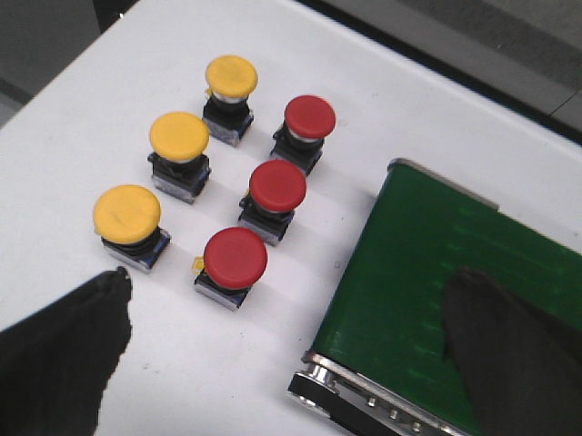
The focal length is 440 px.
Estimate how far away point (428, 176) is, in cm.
32.3
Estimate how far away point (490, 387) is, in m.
0.085
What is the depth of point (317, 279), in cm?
34.6
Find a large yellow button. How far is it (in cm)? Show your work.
Location: (128, 211)
Edges: (127, 184), (127, 243)
Size in pixels = 243 - 184 = 59 px
Physical size ~ 3.7 cm
Depth = focal length * physical size / size in pixels = 440 * 3.7 / 59 = 27.6 cm
